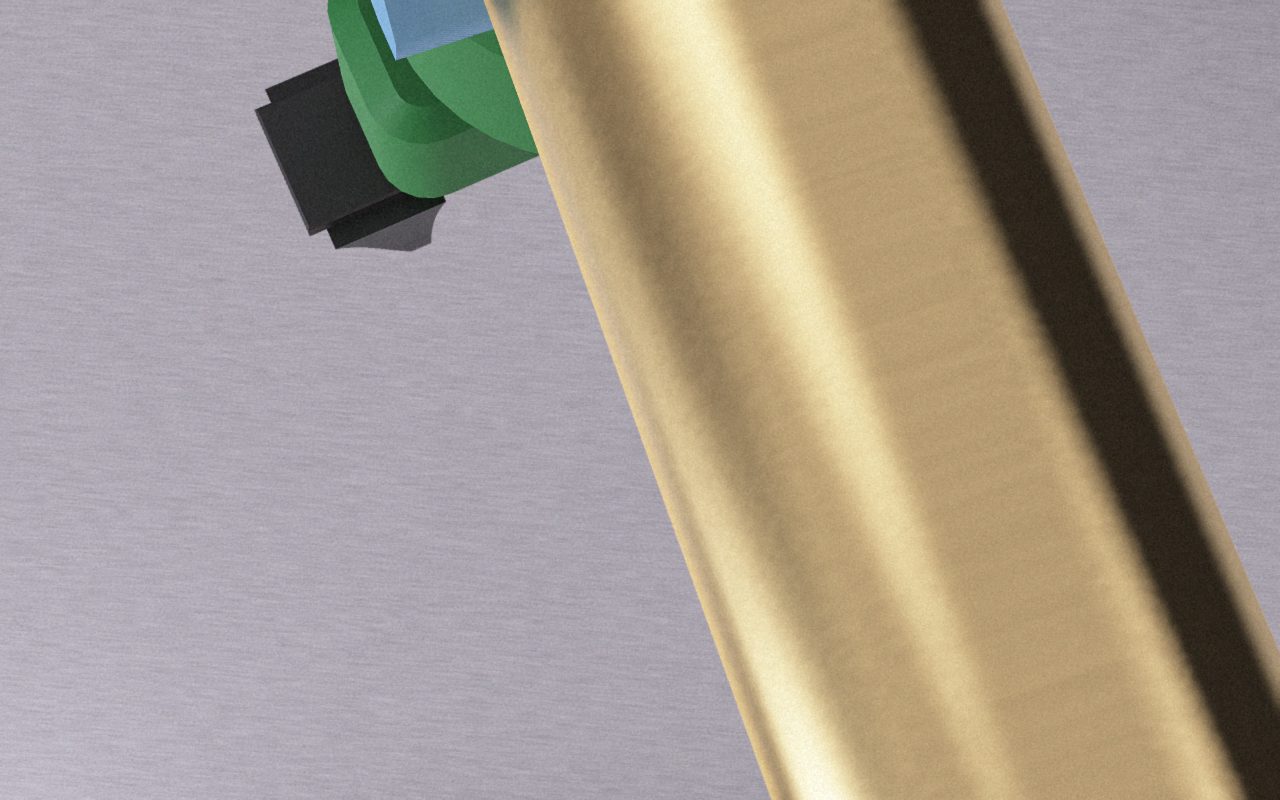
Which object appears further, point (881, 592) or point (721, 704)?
point (721, 704)

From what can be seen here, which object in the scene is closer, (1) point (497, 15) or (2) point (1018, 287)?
(2) point (1018, 287)

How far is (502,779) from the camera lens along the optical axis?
1876 millimetres

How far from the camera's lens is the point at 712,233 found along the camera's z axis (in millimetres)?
340

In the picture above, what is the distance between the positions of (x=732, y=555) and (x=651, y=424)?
0.021 meters

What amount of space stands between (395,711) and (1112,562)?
5.188ft

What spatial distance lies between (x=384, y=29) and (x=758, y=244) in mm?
82

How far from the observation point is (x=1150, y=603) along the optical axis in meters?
0.322

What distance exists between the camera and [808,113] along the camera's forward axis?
0.340 metres

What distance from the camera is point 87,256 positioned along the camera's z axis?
6.383ft

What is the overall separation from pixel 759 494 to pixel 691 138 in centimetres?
3.8

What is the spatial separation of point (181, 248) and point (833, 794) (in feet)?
5.416

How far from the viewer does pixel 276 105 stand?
582 mm

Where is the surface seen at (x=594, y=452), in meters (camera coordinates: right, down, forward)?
(-0.026, 0.030, 1.919)

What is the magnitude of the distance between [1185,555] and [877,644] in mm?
32

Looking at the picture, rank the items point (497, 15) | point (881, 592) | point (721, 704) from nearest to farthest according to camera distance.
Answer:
point (881, 592) → point (497, 15) → point (721, 704)

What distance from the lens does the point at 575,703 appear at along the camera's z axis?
6.187 ft

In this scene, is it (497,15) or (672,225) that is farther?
(497,15)

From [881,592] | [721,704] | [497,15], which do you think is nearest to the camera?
[881,592]

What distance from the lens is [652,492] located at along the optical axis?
191.3 centimetres

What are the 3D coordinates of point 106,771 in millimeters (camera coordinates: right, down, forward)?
(-301, 210, 1877)

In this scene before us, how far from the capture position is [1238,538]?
6.257 feet

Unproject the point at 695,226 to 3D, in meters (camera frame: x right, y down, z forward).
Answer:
(0.006, -0.018, 0.341)
